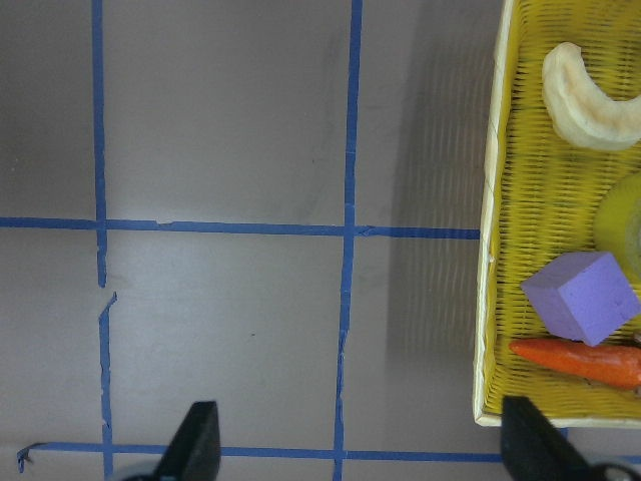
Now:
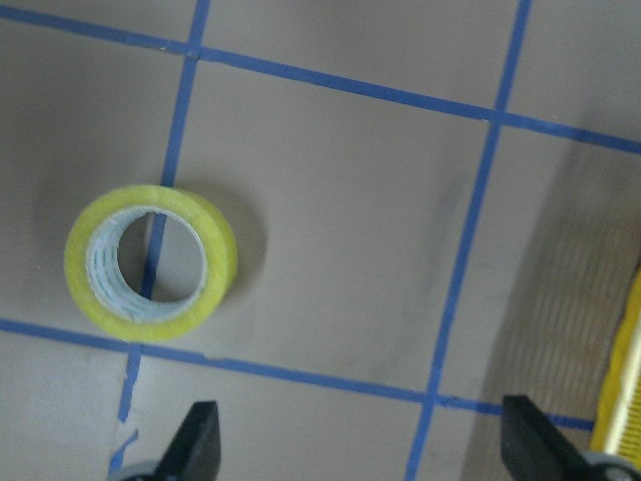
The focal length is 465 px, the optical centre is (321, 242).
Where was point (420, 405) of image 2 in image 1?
[342, 238]
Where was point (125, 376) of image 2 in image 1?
[98, 249]
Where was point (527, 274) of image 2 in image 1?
[412, 108]
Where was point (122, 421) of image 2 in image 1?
[102, 286]
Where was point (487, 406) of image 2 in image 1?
[399, 231]
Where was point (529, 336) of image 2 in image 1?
[423, 162]
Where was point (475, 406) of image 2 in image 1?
[389, 232]
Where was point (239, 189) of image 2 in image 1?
[158, 78]
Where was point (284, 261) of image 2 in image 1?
[206, 132]
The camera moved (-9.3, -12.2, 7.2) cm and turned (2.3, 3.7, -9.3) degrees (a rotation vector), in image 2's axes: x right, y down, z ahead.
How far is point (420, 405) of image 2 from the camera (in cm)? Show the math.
Match in image 1: (342, 238)
Lens distortion: small
With the camera's turn undone = (342, 238) rotated by (-2.3, -3.7, 9.3) degrees = (311, 258)
Disparity in y = 258 - 405 = -147 px
Pixels from centre = 258 - 242 = 16 px
Depth = (focal length * move down - pixels from centre * move ahead) / disparity = (465 * (-12.2) - 16 * 7.2) / (-147) = (-5673 - 115.2) / (-147) = -5788.2 / (-147) = 39.4 cm
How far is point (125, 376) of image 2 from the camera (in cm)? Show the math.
Match in image 1: (98, 249)
Lens distortion: small
With the camera's turn undone = (98, 249) rotated by (-2.3, -3.7, 9.3) degrees = (60, 228)
Disparity in y = 228 - 376 = -148 px
Pixels from centre = 228 - 242 = -14 px
Depth = (focal length * move down - pixels from centre * move ahead) / disparity = (465 * (-12.2) - (-14) * 7.2) / (-148) = (-5673 - (-100.8)) / (-148) = -5572.2 / (-148) = 37.6 cm
